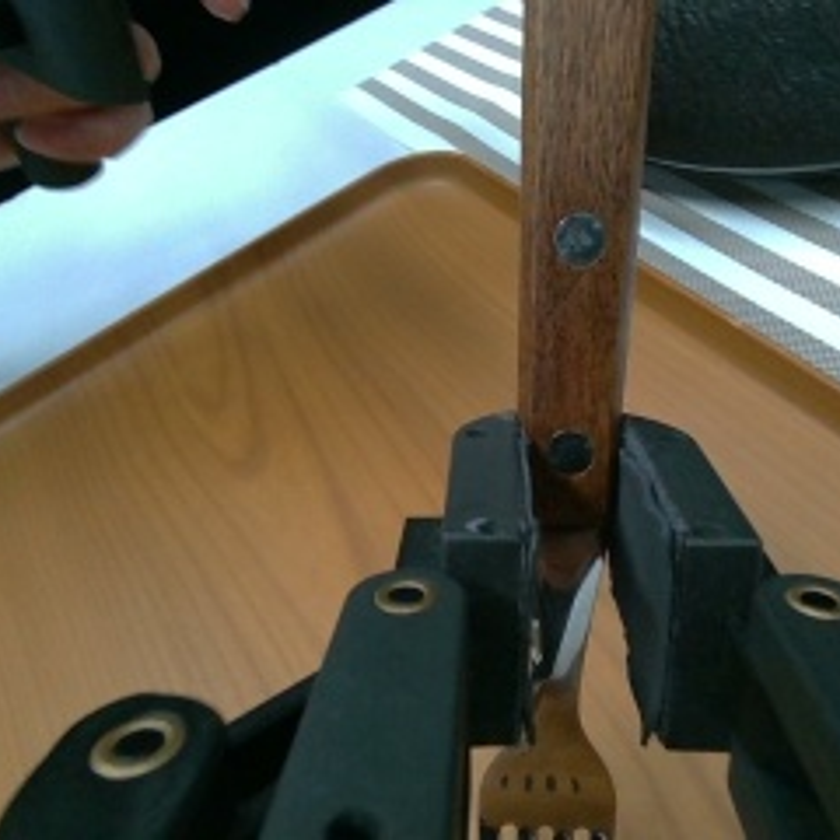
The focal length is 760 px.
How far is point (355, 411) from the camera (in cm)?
26.3
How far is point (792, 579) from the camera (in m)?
0.071
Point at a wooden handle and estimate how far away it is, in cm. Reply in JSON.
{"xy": [589, 36], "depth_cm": 7.6}
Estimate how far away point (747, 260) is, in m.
0.265
